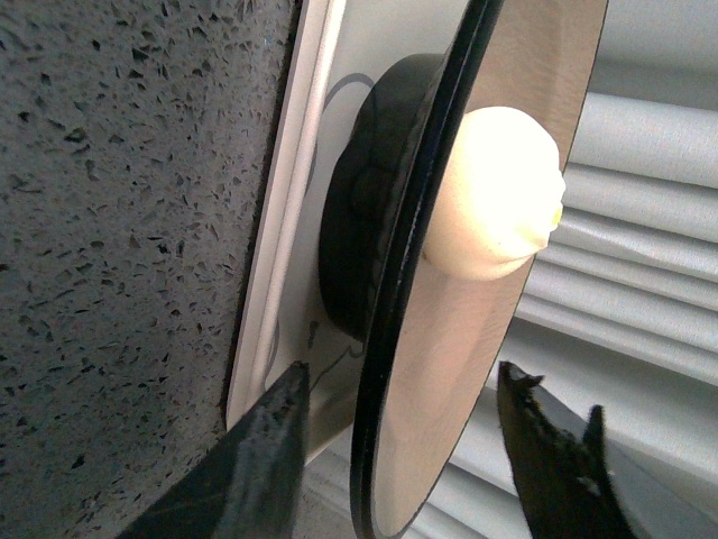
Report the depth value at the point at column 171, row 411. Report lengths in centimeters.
10.7 centimeters
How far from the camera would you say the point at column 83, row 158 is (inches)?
2.8 inches
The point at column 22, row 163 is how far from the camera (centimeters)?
6.3 centimeters
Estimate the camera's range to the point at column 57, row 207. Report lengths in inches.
2.7 inches
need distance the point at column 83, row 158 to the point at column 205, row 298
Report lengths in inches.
1.7 inches
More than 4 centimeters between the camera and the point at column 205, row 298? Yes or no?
yes
